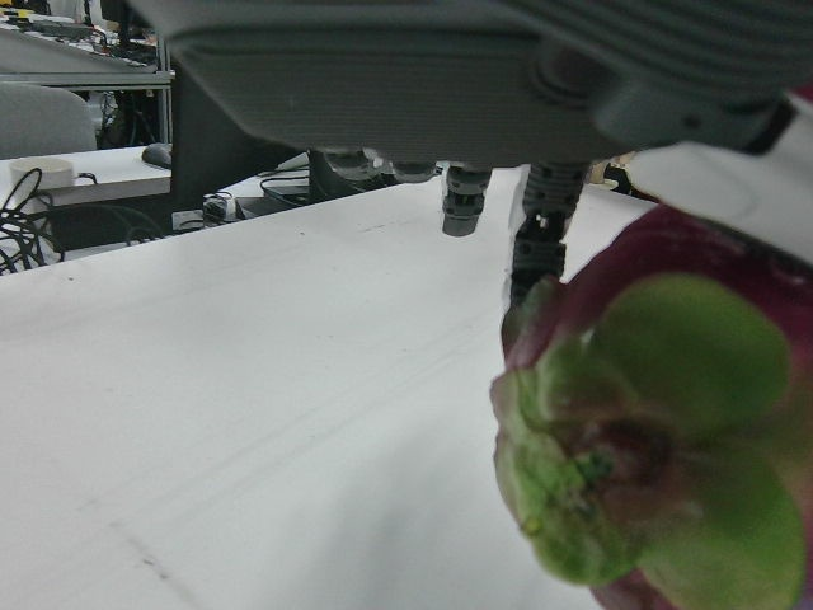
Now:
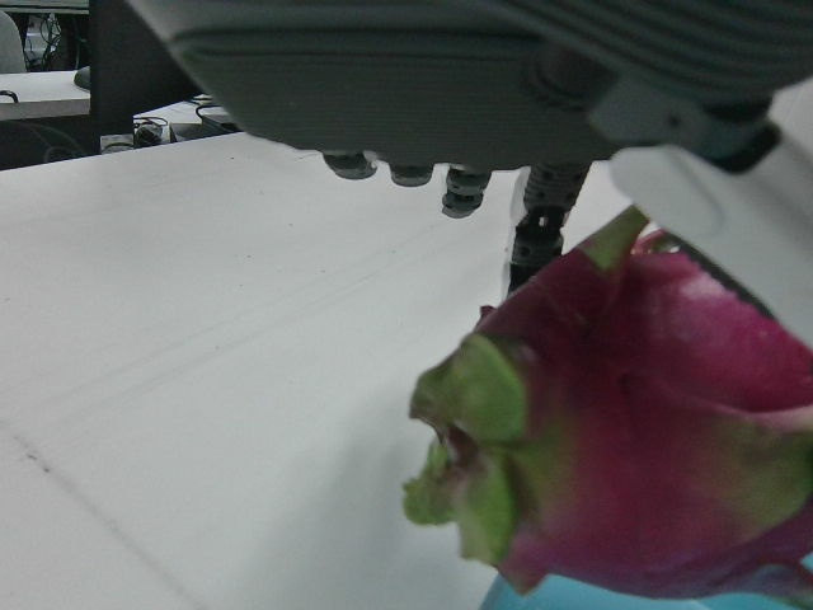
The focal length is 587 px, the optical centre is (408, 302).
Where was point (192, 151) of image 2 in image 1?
[265, 227]
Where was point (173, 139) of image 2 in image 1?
[239, 212]
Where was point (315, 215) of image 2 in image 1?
[389, 290]
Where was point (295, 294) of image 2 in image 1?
[381, 375]
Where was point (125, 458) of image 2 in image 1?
[238, 562]
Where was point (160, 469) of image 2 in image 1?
[274, 575]
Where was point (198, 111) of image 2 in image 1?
[262, 184]
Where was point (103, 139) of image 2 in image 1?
[175, 216]
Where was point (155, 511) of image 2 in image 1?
out of view
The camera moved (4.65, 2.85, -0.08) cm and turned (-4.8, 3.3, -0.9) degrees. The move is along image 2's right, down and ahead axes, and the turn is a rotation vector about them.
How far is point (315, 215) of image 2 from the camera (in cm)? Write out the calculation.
In image 1: (389, 290)
Lens distortion: small
With the camera's turn undone = (389, 290) rotated by (4.8, -3.3, 0.9) degrees = (355, 240)
Shift in x = 355 - 315 = 40 px
Pixels from centre = 355 - 408 = -53 px
Depth = (focal length × move right - pixels from centre × move ahead) / shift = (587 × 4.65 - (-53) × (-0.08)) / 40 = (2729.55 - 4.24) / 40 = 2725.31 / 40 = 68.1 cm
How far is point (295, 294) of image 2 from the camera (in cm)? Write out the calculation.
In image 1: (381, 375)
Lens distortion: small
With the camera's turn undone = (381, 375) rotated by (4.8, -3.3, 0.9) degrees = (347, 325)
Shift in x = 347 - 295 = 52 px
Pixels from centre = 347 - 408 = -61 px
Depth = (focal length × move right - pixels from centre × move ahead) / shift = (587 × 4.65 - (-61) × (-0.08)) / 52 = (2729.55 - 4.88) / 52 = 2724.67 / 52 = 52.4 cm
